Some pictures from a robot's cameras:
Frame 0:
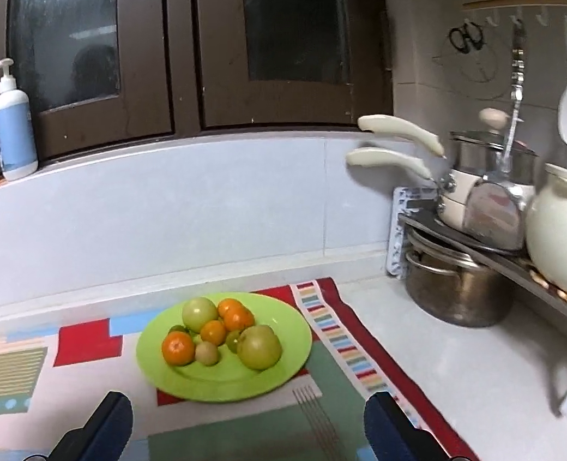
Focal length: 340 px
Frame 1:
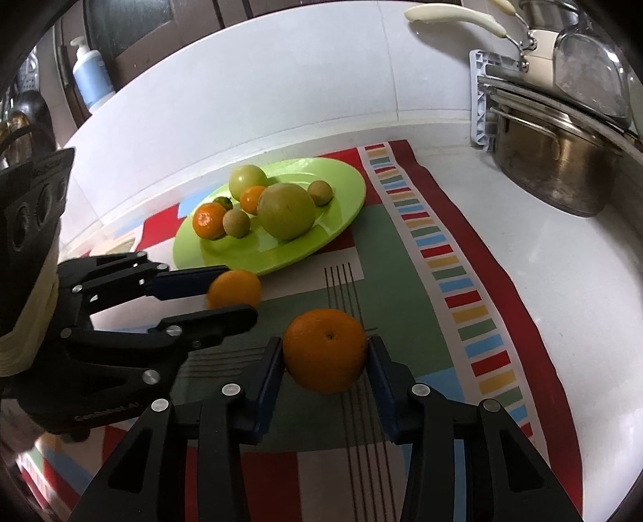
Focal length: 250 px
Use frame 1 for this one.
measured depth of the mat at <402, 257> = 186mm
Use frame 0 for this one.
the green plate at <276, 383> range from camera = 320mm
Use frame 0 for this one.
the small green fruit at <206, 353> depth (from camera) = 356mm
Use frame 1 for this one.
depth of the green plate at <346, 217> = 200mm
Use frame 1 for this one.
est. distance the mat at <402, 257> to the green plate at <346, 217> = 56mm
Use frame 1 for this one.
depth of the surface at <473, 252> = 173mm
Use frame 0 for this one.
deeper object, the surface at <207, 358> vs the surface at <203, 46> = The surface at <203, 46>
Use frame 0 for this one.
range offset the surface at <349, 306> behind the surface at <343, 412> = 183mm
